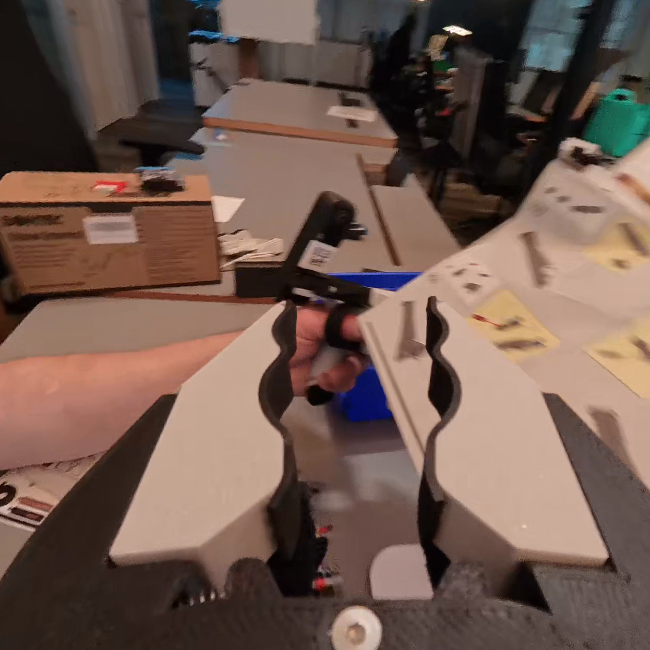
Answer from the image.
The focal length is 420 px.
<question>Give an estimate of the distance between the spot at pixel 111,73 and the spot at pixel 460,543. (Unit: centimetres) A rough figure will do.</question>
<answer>544 cm</answer>
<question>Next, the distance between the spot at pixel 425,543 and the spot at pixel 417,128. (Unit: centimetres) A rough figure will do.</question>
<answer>527 cm</answer>
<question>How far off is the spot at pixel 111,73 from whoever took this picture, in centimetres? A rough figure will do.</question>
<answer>444 cm</answer>
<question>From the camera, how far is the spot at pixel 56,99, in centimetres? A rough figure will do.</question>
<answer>121 cm</answer>
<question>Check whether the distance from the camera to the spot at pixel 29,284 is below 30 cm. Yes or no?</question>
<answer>No</answer>
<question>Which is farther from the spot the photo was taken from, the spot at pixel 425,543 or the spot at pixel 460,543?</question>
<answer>The spot at pixel 425,543</answer>
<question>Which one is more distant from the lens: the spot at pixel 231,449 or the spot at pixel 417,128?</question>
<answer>The spot at pixel 417,128</answer>
